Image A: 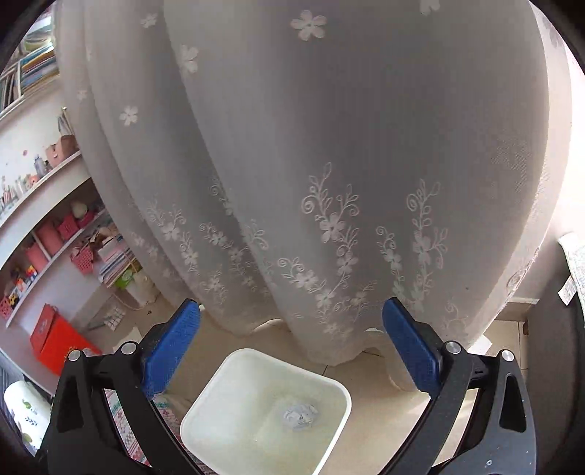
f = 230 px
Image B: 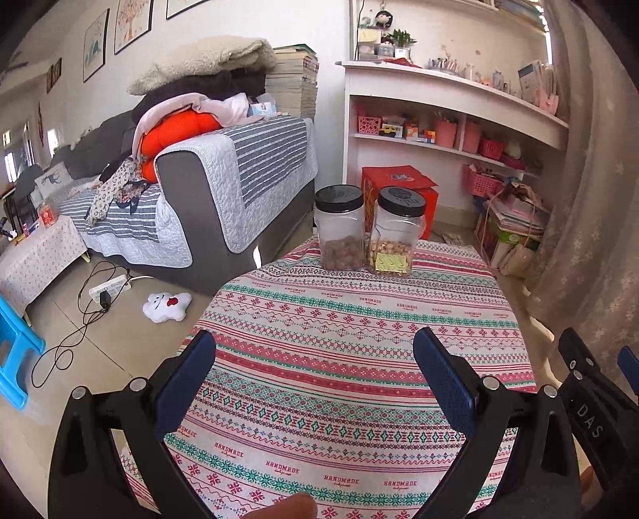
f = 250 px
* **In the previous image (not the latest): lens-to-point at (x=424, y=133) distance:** 16.1 cm
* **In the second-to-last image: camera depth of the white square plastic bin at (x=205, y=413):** 29.0 cm
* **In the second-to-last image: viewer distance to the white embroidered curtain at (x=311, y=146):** 24.1 cm
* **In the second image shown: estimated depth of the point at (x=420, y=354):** 10.2 cm
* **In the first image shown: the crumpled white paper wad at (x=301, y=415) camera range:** 43.3 cm
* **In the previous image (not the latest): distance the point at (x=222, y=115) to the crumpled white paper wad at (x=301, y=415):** 62.3 cm
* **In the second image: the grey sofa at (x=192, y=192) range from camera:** 54.9 cm
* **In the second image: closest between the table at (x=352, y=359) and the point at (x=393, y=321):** the table at (x=352, y=359)
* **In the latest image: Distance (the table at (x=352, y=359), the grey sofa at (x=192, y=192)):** 52.9 cm
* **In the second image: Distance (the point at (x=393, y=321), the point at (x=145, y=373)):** 72.4 cm
